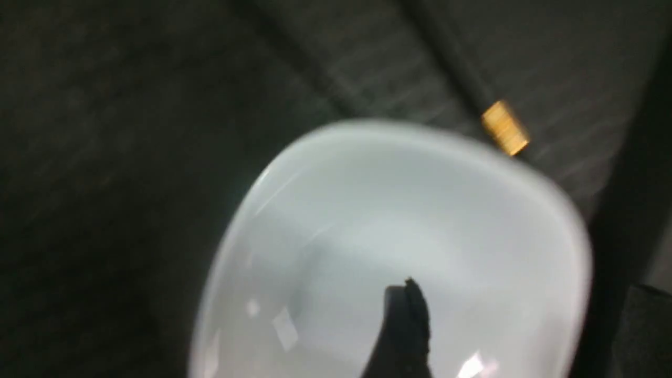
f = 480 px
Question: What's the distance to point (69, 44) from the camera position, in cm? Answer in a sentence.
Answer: Looking through the camera, point (69, 44) is about 18.5 cm away.

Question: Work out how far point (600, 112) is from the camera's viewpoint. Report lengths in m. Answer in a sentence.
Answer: The estimated depth of point (600, 112) from the camera is 0.198 m.

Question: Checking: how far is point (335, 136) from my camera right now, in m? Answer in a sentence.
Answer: From where the picture was taken, point (335, 136) is about 0.159 m away.

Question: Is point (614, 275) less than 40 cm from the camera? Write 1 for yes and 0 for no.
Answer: 1

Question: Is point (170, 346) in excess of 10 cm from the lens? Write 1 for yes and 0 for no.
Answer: 1

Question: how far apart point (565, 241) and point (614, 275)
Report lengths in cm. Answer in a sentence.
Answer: The distance from point (565, 241) to point (614, 275) is 3.3 cm.

